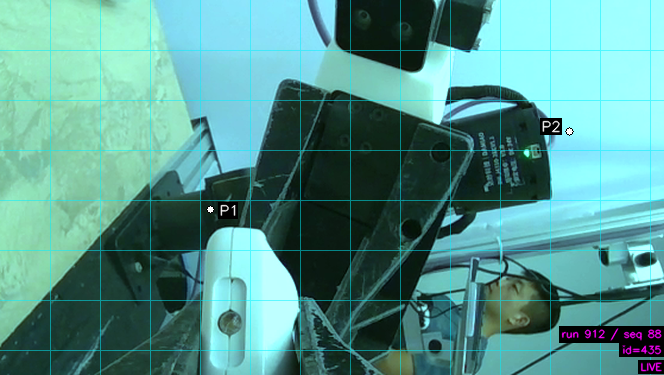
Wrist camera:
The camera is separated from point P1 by 0.49 meters.
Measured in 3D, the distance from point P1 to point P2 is 0.58 meters.
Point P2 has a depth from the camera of 0.81 meters.
